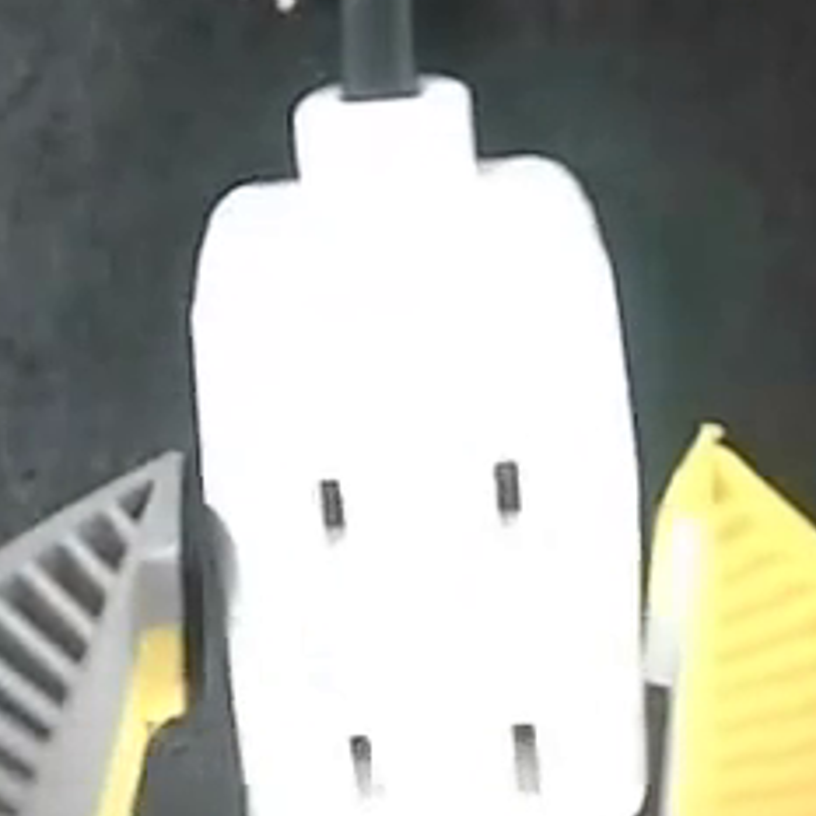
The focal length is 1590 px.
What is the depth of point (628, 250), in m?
0.124
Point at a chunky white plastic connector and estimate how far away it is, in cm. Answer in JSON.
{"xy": [404, 313], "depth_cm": 10.5}
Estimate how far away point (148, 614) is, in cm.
11.1
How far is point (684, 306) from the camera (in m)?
0.126
